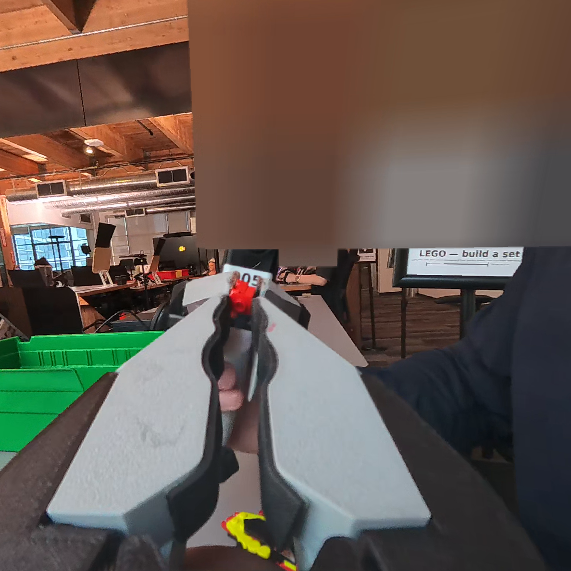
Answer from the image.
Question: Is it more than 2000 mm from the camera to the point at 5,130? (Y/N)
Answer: Y.

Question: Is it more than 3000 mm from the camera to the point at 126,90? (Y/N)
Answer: Y.

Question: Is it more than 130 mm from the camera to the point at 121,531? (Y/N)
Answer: N.

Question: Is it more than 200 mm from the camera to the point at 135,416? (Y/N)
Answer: N.

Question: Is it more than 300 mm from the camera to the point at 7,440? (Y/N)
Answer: Y.

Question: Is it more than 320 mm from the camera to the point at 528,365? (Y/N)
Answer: N.

